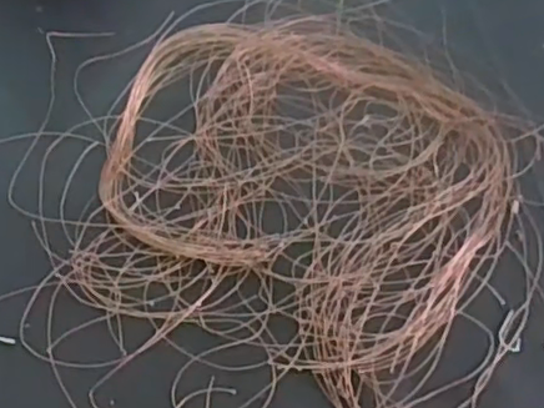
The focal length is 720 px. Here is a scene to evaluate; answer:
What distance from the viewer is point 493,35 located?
1.186 ft

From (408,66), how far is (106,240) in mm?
164

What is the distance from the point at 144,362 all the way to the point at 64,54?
0.520 feet

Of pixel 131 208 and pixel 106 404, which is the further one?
pixel 131 208

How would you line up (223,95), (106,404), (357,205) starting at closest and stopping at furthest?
(106,404)
(357,205)
(223,95)

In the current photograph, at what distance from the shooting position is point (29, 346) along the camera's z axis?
9.11 inches

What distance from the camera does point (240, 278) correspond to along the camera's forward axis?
0.838 feet

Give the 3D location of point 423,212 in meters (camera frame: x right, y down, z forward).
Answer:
(0.056, 0.004, 0.279)

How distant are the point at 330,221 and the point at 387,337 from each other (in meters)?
0.05

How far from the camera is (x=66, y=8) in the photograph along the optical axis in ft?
1.13

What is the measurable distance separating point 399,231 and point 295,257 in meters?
0.04

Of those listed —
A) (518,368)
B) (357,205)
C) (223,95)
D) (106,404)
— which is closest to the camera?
(106,404)

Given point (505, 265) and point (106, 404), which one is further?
point (505, 265)

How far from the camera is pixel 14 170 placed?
0.28m

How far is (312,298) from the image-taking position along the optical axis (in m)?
0.25

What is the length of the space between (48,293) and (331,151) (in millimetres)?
125

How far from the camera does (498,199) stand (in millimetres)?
285

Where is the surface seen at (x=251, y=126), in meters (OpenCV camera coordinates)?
(-0.009, -0.032, 0.303)

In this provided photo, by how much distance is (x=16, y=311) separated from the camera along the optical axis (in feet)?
0.78

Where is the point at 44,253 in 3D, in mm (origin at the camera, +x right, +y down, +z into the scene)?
(-83, 18, 253)

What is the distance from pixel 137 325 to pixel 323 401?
0.07m

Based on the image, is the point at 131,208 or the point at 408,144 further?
the point at 408,144

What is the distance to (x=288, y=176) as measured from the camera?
290 millimetres
